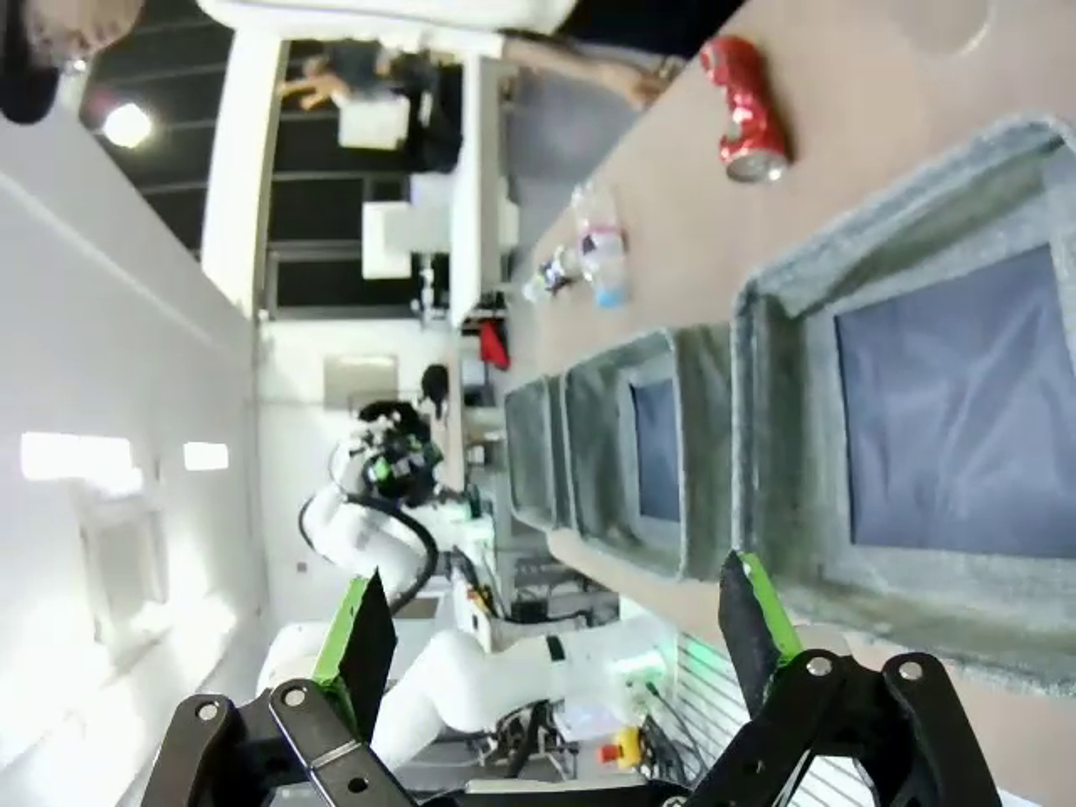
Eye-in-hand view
**Edge to edge, how wide is the bottle @ (602, 251)?**
About 2.3 in.

**Give me the range from the camera to the bottle @ (602, 251).**
About 29.1 in.

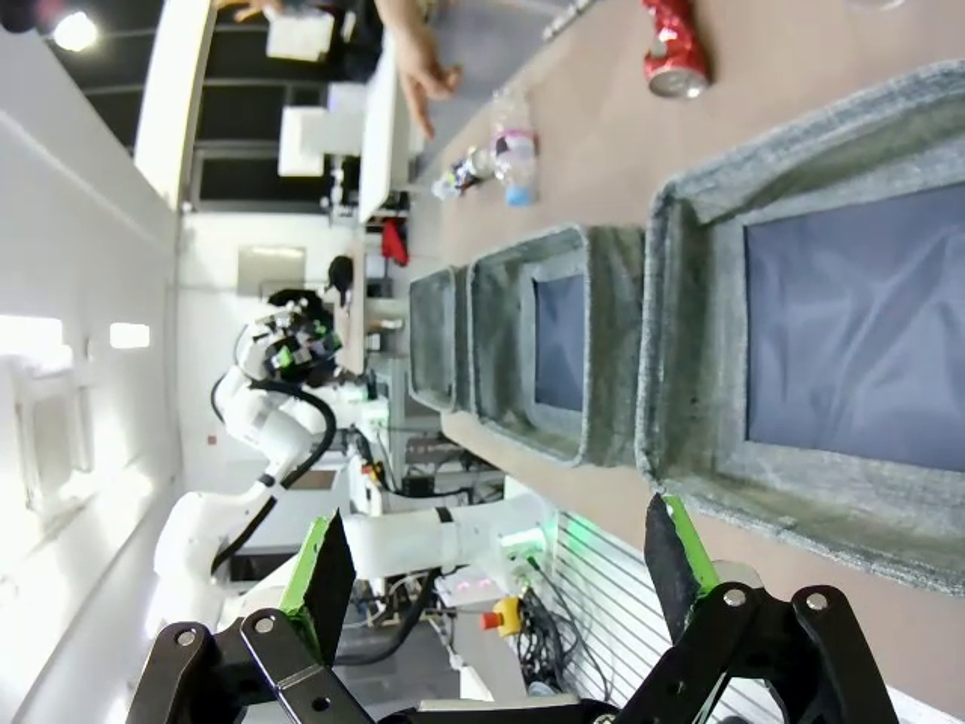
**Give me the range from the camera to the bottle @ (514, 134).**
About 26.8 in.

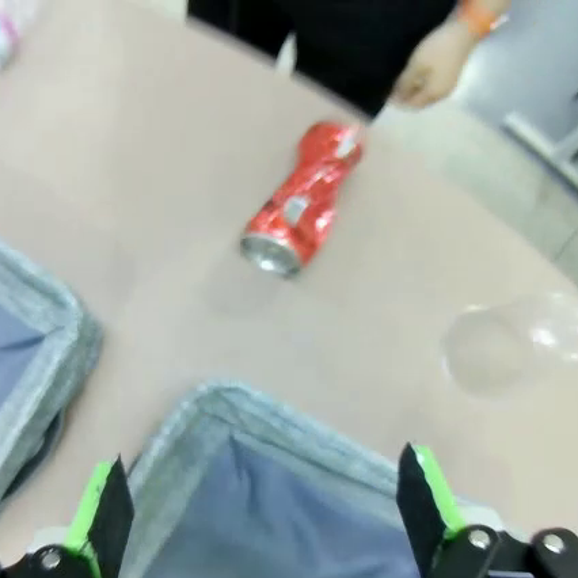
**Give me the range from the camera to the red can @ (285, 234).**
About 13.5 in.

